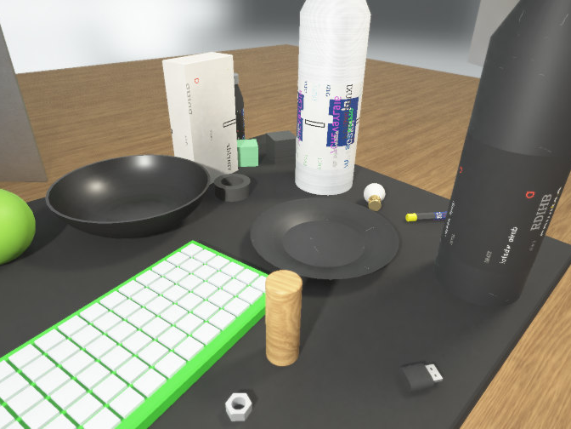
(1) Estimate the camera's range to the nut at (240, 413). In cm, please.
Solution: Approximately 28.2 centimeters
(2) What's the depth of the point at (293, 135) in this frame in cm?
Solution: Approximately 67.7 centimeters
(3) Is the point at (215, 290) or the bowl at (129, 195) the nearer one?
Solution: The point at (215, 290)
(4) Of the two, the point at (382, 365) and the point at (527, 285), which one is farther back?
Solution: The point at (527, 285)
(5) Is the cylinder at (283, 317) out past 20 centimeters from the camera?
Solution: Yep
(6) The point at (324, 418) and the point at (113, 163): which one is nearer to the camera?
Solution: The point at (324, 418)
